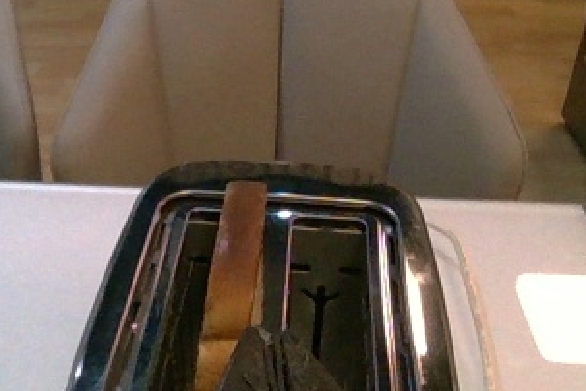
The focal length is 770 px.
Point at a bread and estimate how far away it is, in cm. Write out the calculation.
Position in the image: (234, 262)
Endpoints: (206, 305), (257, 313)
Size in the image = sqrt((257 - 206)**2 + (313 - 305)**2) = 52 px
Real size ~ 2.1 cm
Distance = focal length * real size / size in the image = 770 * 2.1 / 52 = 31.1 cm
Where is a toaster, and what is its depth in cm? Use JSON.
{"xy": [422, 293], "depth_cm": 34.5}
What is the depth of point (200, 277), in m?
0.394
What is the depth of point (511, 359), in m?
0.567
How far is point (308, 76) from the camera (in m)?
0.894
